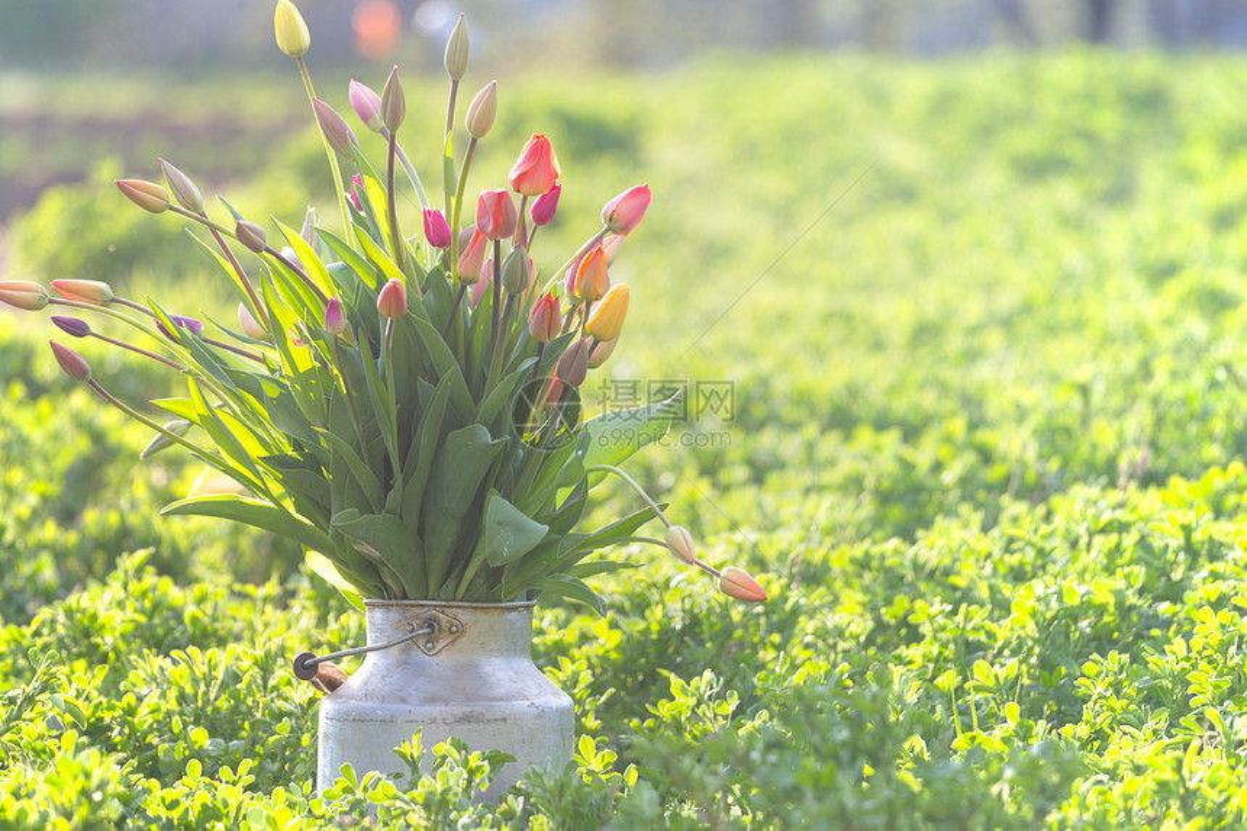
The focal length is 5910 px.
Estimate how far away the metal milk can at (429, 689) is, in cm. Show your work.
Opposite edges: (320, 704), (573, 704)
Actual span ≈ 20.7 cm
Span in pixels = 573 - 320 = 253 px
Depth = focal length * actual span / span in pixels = 5910 * 20.7 / 253 = 483.5 cm
